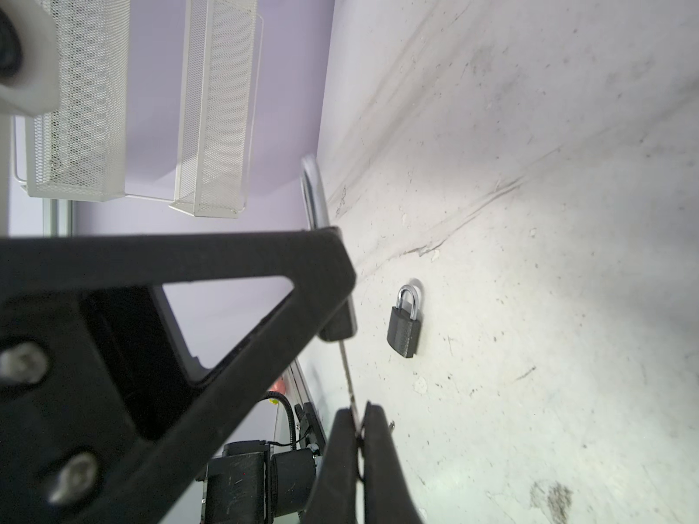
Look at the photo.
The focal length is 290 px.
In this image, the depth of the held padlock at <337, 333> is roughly 7.7 cm.
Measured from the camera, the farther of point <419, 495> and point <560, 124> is point <419, 495>.
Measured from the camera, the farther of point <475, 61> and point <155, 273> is point <475, 61>.
